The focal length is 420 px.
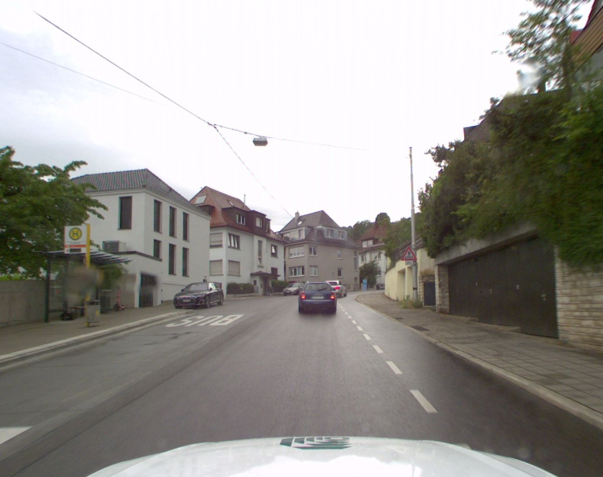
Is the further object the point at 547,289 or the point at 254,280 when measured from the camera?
the point at 254,280

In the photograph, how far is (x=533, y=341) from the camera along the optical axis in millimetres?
8952

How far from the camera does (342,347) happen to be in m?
9.22

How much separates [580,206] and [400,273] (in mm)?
20170

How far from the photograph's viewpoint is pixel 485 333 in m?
10.8

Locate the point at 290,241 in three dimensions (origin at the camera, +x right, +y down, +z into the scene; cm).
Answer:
(-165, 74, 6972)

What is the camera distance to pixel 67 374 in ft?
23.5

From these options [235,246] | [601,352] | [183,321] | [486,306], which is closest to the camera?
[601,352]

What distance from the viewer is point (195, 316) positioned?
1855 cm

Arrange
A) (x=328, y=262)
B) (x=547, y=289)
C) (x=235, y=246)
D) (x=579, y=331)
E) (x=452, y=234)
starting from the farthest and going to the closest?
(x=328, y=262), (x=235, y=246), (x=452, y=234), (x=547, y=289), (x=579, y=331)

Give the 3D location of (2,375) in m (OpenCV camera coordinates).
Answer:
(-5.49, 2.51, 7.72)

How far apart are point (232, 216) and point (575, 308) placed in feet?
144

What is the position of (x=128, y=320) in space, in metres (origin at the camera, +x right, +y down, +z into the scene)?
(-6.26, 2.96, 15.33)

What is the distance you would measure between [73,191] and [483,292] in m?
17.6

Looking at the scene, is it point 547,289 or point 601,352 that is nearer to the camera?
point 601,352

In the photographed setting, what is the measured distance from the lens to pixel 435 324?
1351cm

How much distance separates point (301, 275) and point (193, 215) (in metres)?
30.2

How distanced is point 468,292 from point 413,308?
4654mm

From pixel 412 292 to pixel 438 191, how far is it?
1079 centimetres

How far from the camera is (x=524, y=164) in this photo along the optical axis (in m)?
9.56

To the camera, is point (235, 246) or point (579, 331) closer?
point (579, 331)

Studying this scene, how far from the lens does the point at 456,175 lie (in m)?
13.8

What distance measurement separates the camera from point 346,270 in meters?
69.2
